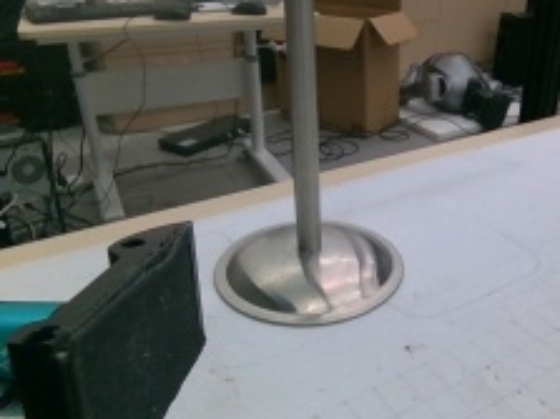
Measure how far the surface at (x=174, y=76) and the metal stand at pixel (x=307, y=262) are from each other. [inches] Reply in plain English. roughly 68.8in
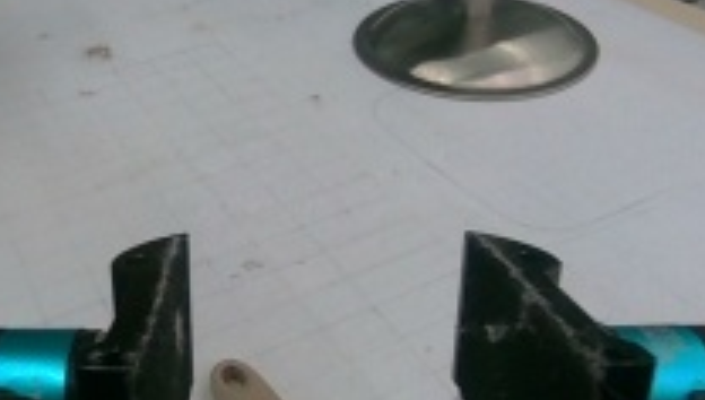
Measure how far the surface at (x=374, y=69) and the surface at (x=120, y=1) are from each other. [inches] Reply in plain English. roughly 8.5in
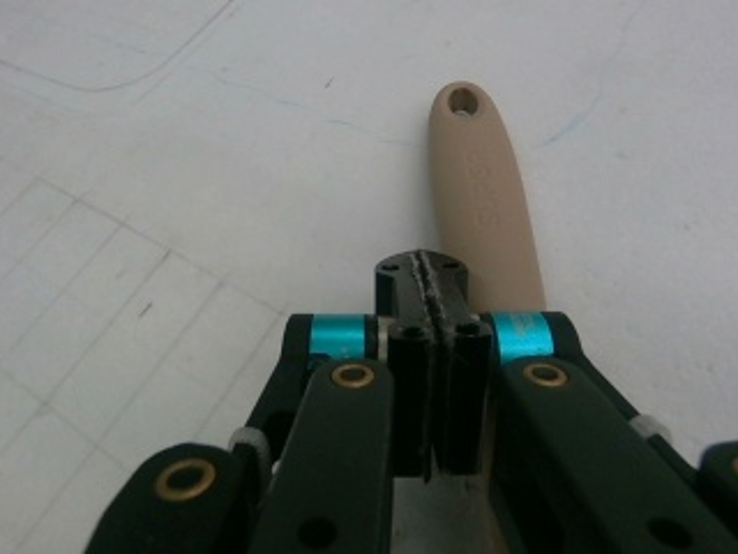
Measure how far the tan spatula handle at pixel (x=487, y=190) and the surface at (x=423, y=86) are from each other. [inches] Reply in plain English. roughly 2.5in
